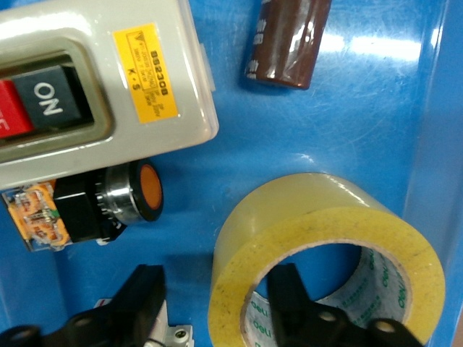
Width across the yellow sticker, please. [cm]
1.4

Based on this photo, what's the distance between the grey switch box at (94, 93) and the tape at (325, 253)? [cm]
15.4

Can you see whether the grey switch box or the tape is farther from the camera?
tape

